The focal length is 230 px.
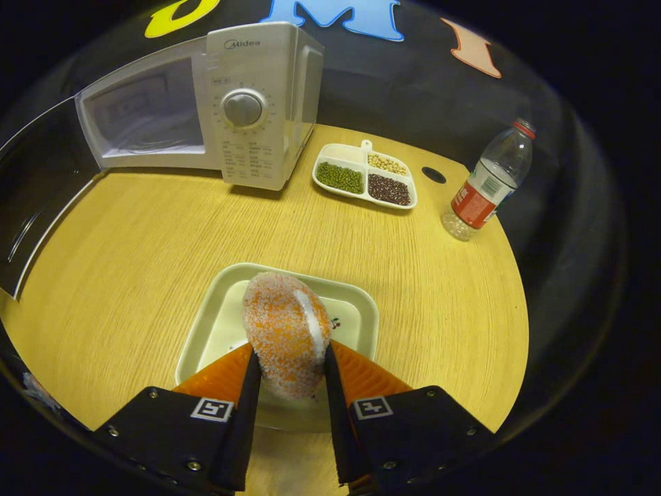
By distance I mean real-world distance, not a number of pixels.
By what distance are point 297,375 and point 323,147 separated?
363 millimetres

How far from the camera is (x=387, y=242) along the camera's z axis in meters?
0.262

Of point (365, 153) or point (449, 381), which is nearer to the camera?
point (449, 381)

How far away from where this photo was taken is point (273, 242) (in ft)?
0.753

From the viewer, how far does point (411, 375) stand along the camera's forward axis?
16.9 cm

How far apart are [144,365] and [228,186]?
0.272m

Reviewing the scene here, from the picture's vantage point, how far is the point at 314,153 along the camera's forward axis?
0.361 metres

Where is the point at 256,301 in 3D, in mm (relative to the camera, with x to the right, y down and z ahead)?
(-45, 38, 127)

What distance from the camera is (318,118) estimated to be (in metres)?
0.448

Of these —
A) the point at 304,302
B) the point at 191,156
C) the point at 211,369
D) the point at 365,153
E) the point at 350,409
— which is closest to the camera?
the point at 350,409

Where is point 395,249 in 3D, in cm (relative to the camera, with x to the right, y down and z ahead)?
(7.9, 0.2, 25.8)

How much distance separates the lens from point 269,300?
127mm

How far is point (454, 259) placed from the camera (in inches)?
10.61

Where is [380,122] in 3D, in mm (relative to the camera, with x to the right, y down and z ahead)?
(136, -342, 445)

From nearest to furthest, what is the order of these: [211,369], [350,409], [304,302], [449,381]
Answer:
[350,409] → [211,369] → [304,302] → [449,381]

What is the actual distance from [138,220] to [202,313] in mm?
185

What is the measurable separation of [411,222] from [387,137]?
32.6cm

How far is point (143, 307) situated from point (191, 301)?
56mm

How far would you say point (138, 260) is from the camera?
6.90 inches

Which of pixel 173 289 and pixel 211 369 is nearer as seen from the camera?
pixel 211 369

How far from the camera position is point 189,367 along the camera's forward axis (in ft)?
0.420

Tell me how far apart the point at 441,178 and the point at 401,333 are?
0.364 m
